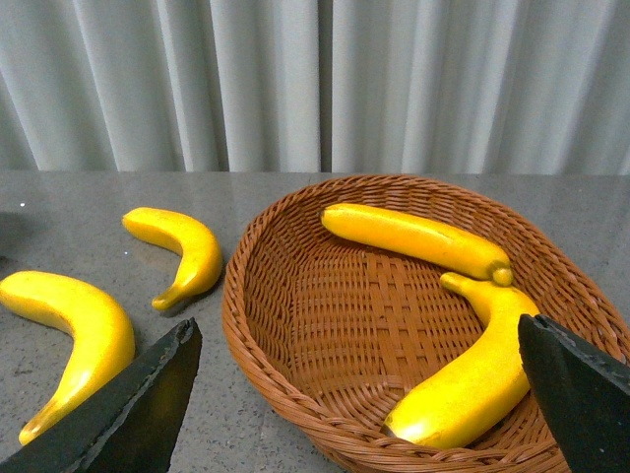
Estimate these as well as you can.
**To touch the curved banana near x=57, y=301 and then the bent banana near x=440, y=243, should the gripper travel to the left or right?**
right

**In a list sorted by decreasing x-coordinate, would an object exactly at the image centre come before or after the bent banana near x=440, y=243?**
after

